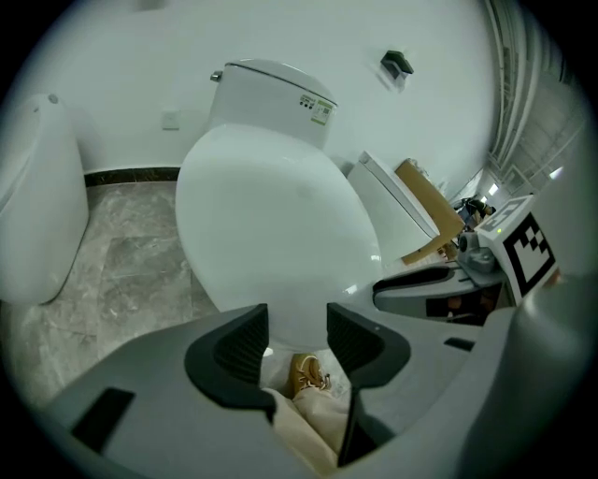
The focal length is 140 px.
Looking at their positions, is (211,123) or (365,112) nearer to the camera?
(211,123)

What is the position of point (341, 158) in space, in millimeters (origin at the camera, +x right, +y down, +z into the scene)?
(322, -572, 936)

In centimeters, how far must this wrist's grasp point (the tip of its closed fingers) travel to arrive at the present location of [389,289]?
8.6

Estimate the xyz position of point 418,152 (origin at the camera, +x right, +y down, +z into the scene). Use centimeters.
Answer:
(122.3, -84.9, 104.8)

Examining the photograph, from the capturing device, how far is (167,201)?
564 mm

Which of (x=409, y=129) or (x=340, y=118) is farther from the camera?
(x=409, y=129)

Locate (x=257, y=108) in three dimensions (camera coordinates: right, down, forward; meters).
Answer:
(-0.115, -0.367, 0.312)

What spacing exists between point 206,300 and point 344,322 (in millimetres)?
537

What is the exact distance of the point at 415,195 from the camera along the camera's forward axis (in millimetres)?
1063

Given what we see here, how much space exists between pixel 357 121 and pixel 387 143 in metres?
0.391

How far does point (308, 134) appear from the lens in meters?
0.413

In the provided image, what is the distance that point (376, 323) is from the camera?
0.202 feet

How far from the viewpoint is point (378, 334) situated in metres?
0.053

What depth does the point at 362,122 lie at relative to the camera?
0.717 metres

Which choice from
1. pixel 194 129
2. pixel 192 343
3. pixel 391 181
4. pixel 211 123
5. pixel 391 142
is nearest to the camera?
pixel 192 343

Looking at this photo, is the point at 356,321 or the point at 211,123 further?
the point at 211,123

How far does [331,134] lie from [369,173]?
34.3 cm

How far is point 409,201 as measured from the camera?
0.584m

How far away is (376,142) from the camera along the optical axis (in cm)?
87.5

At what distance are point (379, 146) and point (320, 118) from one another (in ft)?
2.767

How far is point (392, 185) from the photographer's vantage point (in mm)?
654

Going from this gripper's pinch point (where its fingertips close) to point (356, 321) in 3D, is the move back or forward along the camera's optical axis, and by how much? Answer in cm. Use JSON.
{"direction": "back", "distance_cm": 4.4}

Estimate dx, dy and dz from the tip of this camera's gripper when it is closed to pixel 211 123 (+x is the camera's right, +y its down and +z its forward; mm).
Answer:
(-246, -367, 181)

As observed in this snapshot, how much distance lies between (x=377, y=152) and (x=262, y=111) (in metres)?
1.024

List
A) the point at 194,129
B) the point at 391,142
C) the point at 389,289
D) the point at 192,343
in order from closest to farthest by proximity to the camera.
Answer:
the point at 192,343
the point at 389,289
the point at 194,129
the point at 391,142

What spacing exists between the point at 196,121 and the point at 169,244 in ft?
1.914

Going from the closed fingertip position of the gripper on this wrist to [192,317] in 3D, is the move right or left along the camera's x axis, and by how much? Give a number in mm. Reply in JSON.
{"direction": "left", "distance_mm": 369}
